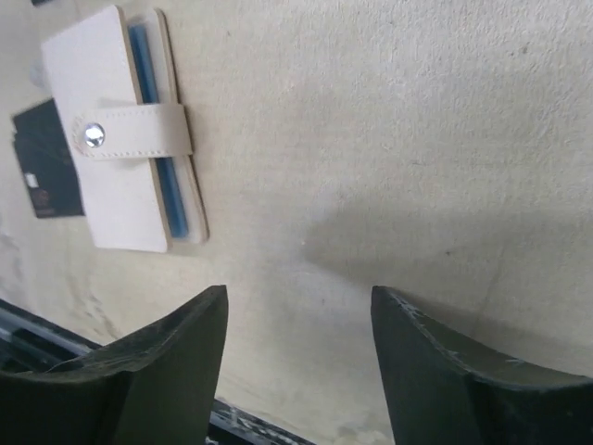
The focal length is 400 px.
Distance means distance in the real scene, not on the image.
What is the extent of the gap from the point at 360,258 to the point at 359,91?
0.060 metres

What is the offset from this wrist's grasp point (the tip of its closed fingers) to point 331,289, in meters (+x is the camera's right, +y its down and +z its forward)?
(0.013, -0.001, 0.016)

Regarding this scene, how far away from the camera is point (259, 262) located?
180 millimetres

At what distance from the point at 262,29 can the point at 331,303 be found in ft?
0.358

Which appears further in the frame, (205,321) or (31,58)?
(31,58)

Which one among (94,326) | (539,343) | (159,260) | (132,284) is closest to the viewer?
(539,343)

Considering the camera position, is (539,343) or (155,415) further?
(539,343)

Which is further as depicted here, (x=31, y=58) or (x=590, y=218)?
(x=31, y=58)

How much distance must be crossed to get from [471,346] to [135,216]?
0.155 meters

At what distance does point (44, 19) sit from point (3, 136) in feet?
0.341

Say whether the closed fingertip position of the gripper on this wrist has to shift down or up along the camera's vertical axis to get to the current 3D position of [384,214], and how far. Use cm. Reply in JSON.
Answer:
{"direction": "up", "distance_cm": 3.1}

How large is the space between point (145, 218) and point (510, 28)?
0.518 feet

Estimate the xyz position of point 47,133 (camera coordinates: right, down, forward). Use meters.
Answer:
(-0.152, -0.054, 0.248)

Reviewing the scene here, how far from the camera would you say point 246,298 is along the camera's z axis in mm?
191

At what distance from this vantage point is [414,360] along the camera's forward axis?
91 millimetres

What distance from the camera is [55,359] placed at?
326mm

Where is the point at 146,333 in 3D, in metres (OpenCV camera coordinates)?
(-0.035, 0.026, 0.095)

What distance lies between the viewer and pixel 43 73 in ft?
0.765

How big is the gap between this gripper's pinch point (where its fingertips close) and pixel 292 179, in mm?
47

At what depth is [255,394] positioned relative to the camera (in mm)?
207

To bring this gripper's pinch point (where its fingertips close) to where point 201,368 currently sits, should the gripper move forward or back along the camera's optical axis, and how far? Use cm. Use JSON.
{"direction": "back", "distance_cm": 4.0}

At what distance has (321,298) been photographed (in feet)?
0.548

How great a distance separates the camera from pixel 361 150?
141 millimetres

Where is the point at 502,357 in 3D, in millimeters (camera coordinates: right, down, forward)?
(43, 28, 81)

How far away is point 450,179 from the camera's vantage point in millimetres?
127

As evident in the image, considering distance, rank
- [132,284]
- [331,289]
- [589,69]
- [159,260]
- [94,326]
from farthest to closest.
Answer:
[94,326] → [132,284] → [159,260] → [331,289] → [589,69]

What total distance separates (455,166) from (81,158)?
17.9 cm
